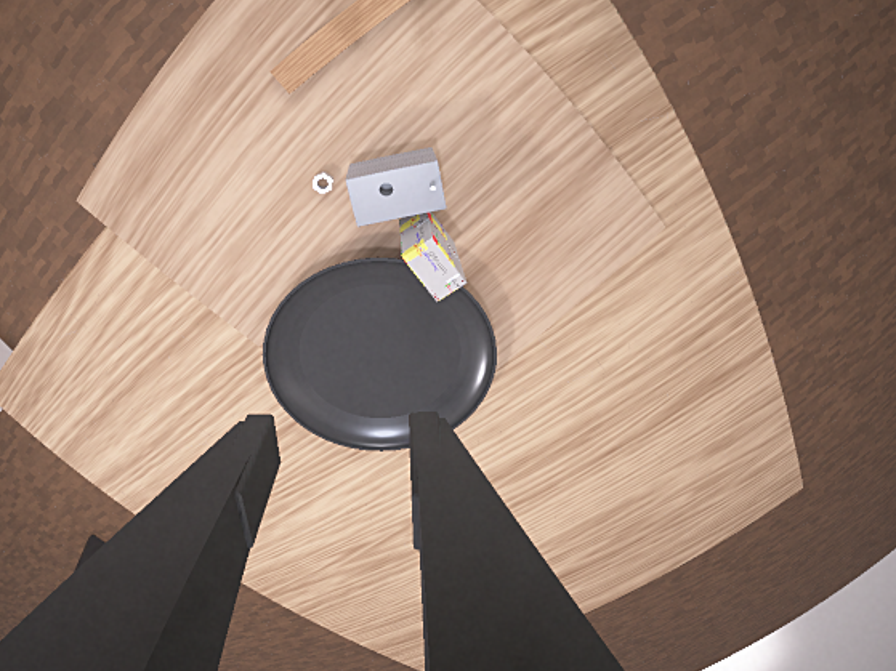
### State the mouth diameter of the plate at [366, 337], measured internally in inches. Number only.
9

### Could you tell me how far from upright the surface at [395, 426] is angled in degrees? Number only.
71

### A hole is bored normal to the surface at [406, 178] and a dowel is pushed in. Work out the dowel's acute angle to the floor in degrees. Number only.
90

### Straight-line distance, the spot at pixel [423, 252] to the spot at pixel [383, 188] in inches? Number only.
3

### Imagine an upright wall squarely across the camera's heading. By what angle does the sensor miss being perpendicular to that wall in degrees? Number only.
33

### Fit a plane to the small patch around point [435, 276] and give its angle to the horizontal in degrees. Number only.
0

